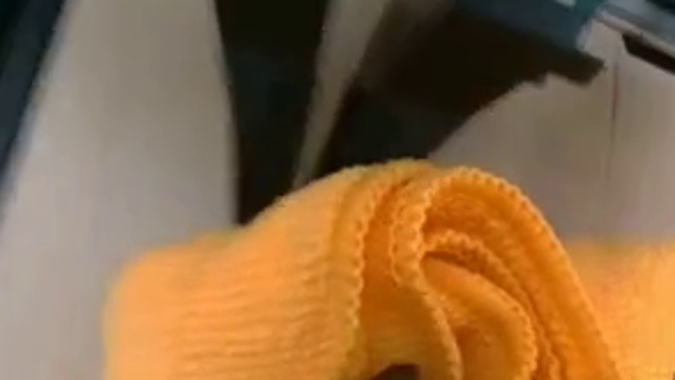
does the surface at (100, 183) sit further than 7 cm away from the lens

yes

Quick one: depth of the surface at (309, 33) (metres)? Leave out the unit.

0.119

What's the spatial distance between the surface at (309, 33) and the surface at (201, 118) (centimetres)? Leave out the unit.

5.8

